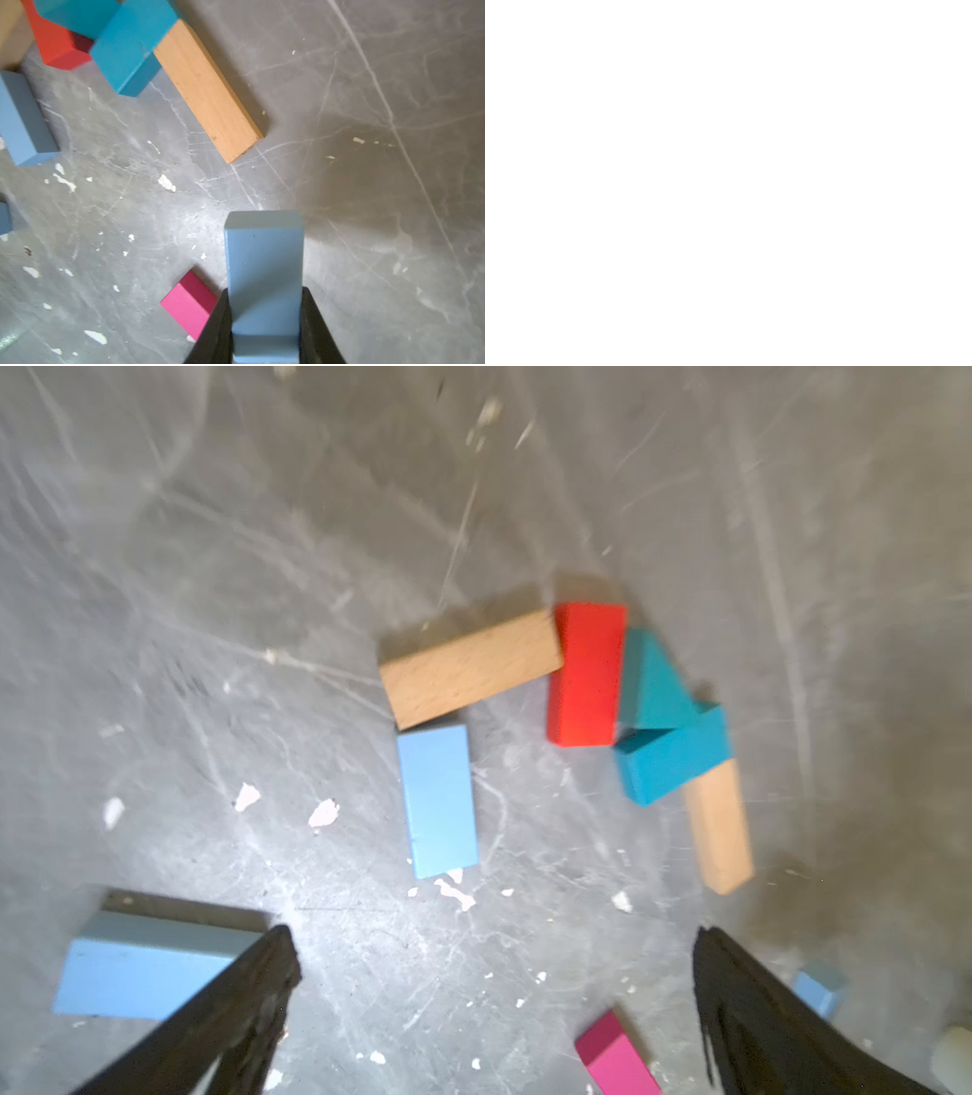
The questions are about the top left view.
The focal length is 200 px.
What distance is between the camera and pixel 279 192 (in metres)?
0.133

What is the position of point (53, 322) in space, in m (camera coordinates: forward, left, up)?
(0.234, 0.201, -0.141)

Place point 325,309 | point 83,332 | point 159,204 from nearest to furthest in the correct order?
point 325,309, point 159,204, point 83,332

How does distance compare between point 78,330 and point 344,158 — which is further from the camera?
point 78,330

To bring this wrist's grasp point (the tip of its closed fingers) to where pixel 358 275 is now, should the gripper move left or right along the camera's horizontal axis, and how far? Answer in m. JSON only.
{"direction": "right", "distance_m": 0.068}

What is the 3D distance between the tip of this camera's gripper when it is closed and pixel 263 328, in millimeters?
12

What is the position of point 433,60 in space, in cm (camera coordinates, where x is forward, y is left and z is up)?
(9.7, -9.8, 5.8)

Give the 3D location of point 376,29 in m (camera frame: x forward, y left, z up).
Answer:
(0.102, -0.071, 0.075)

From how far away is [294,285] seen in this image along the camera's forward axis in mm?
79

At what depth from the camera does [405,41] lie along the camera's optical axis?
9.9 centimetres

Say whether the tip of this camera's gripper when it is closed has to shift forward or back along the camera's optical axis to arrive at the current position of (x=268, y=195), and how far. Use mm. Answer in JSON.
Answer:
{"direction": "forward", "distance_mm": 41}

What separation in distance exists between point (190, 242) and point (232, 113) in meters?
0.098

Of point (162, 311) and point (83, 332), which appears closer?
point (162, 311)

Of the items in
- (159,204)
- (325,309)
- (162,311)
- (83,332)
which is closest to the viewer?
(325,309)

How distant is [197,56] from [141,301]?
19.3 cm

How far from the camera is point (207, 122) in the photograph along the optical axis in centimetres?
12.4

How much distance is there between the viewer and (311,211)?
0.129m

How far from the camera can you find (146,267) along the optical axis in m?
0.180

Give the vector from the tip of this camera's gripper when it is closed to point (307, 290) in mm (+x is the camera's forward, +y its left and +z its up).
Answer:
(-7, -21, 6)

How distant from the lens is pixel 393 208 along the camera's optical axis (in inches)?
4.52

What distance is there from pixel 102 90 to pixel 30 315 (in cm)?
25.2

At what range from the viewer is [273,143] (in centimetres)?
12.8

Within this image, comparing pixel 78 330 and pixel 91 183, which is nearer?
pixel 91 183

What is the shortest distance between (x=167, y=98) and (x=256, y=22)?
73mm

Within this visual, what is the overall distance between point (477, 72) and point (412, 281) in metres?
0.112

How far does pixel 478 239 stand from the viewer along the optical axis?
105mm

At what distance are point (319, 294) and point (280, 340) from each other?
67 millimetres
